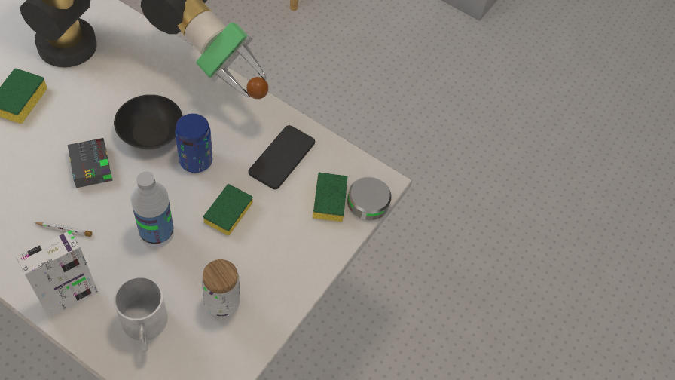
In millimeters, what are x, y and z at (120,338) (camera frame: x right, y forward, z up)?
(-376, 1306, -258)

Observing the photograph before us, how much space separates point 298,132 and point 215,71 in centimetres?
22.1

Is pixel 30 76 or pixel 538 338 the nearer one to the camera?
pixel 30 76

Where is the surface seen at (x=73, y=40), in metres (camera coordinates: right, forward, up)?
(-0.560, 1.593, 0.317)

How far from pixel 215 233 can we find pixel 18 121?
1.559 feet

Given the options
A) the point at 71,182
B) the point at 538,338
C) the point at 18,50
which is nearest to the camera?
the point at 71,182

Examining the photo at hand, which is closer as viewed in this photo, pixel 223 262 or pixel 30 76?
pixel 223 262

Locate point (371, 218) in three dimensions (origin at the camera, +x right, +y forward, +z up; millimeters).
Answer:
(66, 1473, -55)

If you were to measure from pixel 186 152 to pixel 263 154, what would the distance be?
0.166 m

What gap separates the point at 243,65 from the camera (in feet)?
8.194

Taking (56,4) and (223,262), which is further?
(56,4)

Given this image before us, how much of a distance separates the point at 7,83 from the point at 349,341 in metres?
1.056

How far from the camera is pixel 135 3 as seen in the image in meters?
2.599

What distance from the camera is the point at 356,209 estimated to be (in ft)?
4.797

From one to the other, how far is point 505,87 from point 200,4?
1.382 m

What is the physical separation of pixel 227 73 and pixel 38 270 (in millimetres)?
521

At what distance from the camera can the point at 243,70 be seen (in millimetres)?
2485

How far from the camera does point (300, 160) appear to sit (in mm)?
1540

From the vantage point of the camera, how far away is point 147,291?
1.318 meters

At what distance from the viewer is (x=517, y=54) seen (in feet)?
8.691

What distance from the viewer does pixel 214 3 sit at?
103.81 inches

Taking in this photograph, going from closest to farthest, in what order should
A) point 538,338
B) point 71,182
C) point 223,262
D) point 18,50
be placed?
point 223,262, point 71,182, point 18,50, point 538,338

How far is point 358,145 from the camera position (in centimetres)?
236.6
